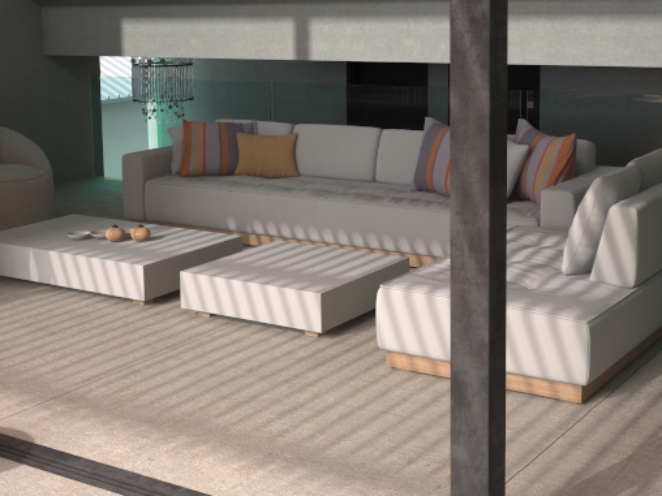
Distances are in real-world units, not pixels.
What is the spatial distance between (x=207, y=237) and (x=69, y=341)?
1.43m

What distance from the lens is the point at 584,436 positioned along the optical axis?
4.55 meters

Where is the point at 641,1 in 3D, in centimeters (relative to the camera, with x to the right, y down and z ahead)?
(197, -156, 728)

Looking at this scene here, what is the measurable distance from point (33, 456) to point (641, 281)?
277 centimetres

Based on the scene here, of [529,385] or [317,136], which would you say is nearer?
[529,385]

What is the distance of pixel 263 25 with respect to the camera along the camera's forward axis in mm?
8878

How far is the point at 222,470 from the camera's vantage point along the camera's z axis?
4258mm

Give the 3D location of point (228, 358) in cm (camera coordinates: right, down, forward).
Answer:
(-49, 52, 552)

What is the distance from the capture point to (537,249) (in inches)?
231

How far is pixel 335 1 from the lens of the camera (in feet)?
27.9

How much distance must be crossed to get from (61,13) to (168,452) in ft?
21.4

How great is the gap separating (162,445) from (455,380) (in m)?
1.49

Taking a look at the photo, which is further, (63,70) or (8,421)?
(63,70)

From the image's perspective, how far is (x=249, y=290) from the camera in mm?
5934

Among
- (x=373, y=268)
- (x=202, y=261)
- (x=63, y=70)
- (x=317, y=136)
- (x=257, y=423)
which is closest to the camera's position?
(x=257, y=423)

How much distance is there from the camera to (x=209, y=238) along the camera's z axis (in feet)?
22.9

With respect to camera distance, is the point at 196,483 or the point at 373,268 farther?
the point at 373,268

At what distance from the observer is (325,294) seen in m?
5.73

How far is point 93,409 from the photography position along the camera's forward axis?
16.0ft

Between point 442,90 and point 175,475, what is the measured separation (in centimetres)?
513

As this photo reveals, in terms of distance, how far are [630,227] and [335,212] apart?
2567 mm

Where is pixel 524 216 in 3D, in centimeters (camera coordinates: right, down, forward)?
(112, -19, 675)

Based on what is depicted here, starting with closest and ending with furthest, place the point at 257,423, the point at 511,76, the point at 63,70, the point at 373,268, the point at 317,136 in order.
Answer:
the point at 257,423
the point at 373,268
the point at 317,136
the point at 511,76
the point at 63,70
